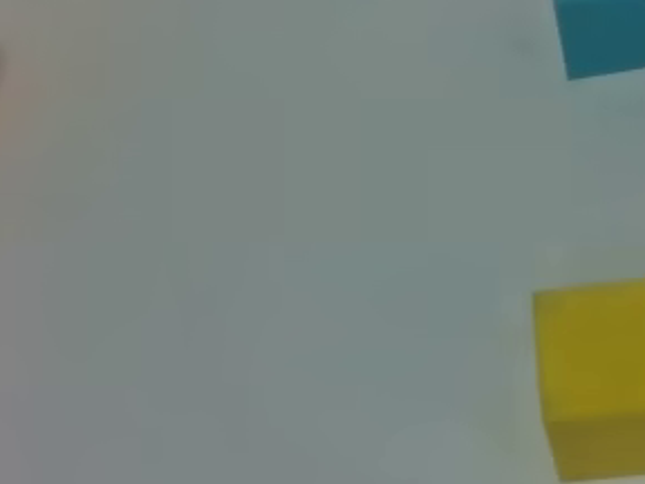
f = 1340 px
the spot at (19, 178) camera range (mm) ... 479
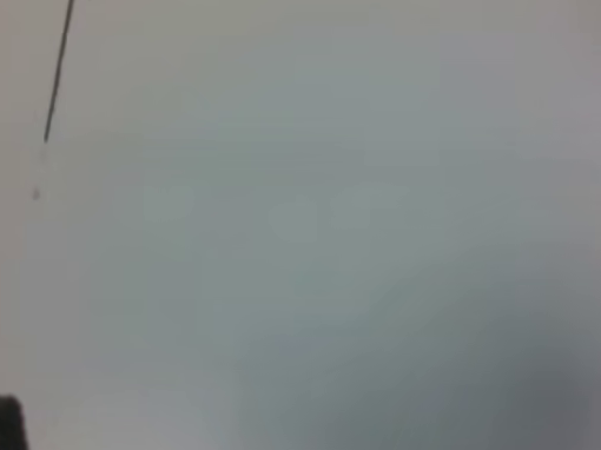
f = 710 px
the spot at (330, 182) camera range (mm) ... 368
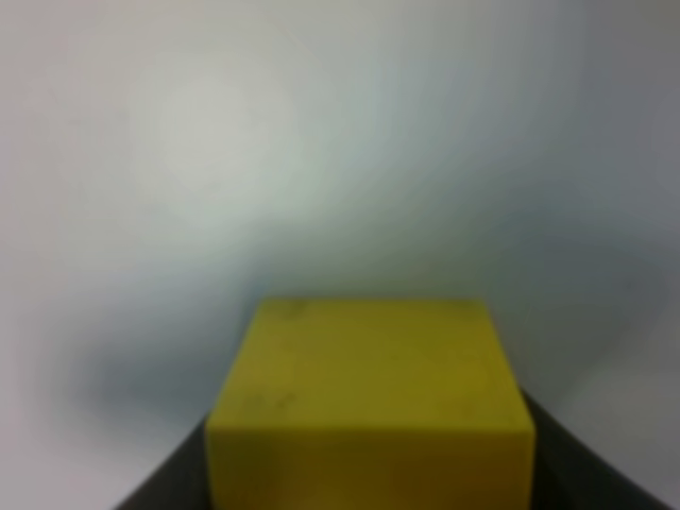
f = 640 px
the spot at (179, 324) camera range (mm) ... 110
